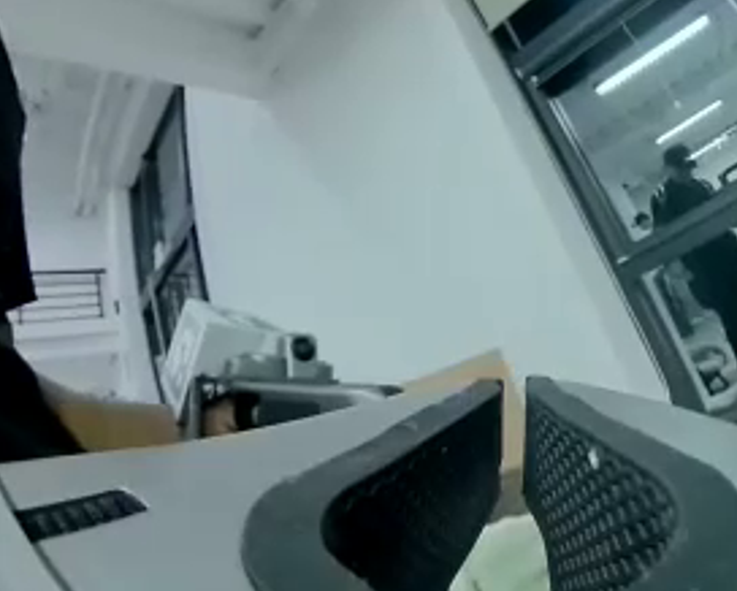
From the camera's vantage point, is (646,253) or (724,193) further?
(646,253)

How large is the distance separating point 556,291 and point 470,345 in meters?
0.35

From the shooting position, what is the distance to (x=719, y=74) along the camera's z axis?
840mm

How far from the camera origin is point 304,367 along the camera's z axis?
11.76 inches

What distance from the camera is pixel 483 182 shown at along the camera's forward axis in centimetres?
116.8

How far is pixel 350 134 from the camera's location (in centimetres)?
161.0

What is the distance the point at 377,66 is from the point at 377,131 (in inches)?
10.59

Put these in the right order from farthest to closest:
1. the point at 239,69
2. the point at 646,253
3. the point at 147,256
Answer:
the point at 147,256, the point at 239,69, the point at 646,253

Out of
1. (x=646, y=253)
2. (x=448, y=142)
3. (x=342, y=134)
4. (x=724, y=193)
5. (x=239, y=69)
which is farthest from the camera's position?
(x=239, y=69)

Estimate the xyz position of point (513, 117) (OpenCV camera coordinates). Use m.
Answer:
(0.436, -0.549, 1.137)

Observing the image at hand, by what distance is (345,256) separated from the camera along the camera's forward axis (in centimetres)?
170.9

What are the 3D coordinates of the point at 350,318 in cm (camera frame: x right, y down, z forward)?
(-7.1, 9.3, 173.4)

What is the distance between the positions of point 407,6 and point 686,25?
3.454 feet

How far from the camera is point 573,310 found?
1.02 metres

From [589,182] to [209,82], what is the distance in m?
1.88

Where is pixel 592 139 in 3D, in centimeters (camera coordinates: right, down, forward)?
(78.6, -54.1, 123.4)

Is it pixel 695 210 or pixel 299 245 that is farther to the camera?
pixel 299 245

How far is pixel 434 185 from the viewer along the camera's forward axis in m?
1.31

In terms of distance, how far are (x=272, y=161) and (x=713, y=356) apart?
237.5 centimetres

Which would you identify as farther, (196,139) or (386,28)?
(196,139)

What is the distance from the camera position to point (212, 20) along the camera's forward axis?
1.83m

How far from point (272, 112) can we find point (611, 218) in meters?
1.77

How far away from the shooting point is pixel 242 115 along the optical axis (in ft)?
7.71
